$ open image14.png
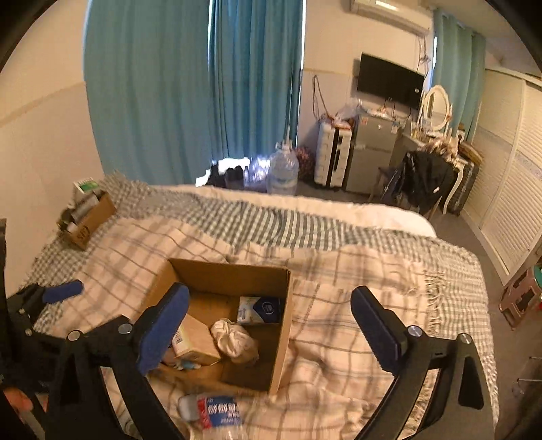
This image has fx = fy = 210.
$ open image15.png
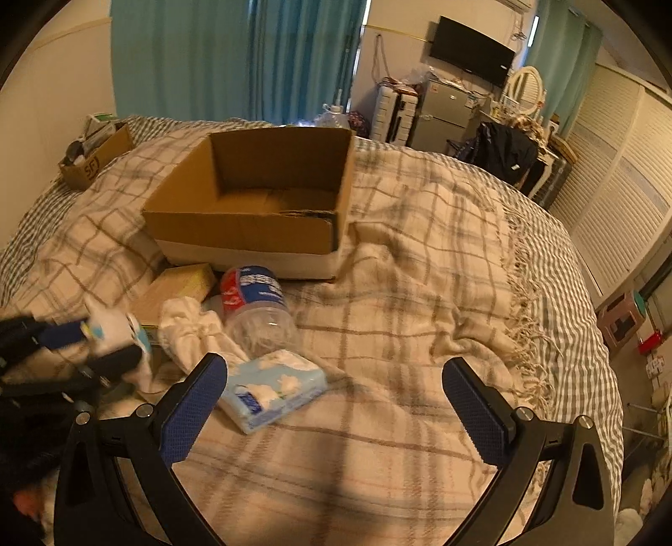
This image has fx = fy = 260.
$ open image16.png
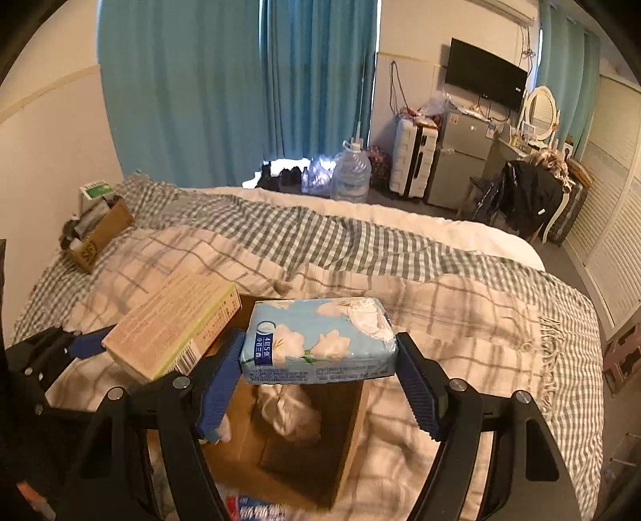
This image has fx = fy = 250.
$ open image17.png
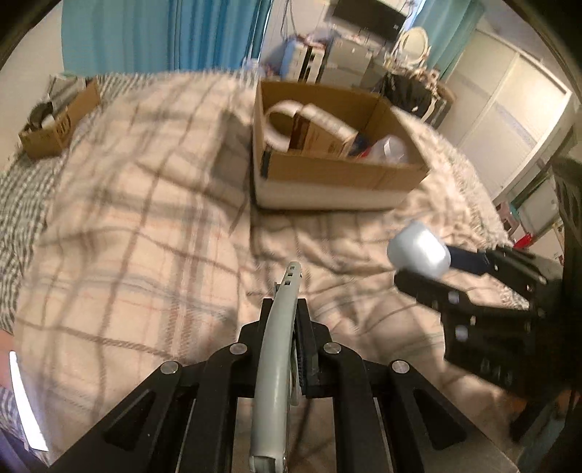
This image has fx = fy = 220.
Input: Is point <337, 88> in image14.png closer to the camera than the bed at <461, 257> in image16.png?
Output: Nope
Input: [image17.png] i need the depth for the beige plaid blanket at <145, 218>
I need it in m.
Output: 0.17m
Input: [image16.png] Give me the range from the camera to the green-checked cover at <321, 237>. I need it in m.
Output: 0.47m
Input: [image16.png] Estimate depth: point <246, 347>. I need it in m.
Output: 0.10m
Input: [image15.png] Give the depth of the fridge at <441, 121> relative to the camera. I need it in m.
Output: 1.65m
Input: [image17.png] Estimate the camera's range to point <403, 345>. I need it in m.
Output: 0.17m
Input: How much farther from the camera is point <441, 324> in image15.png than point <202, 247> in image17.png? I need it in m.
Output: 0.10m
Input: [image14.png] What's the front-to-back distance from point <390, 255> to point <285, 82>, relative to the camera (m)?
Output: 1.33m
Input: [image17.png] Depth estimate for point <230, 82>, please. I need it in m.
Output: 0.35m
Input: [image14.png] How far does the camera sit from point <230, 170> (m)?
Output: 2.19m
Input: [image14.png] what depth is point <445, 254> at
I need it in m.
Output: 0.46m
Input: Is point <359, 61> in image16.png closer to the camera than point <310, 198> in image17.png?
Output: Nope
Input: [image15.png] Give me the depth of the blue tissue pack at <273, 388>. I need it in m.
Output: 0.17m
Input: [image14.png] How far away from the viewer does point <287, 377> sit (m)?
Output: 0.27m
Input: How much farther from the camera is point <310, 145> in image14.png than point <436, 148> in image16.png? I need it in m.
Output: 0.57m
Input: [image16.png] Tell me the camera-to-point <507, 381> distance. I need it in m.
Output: 0.25m
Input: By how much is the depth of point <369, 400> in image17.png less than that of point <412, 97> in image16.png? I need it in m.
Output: 1.54m
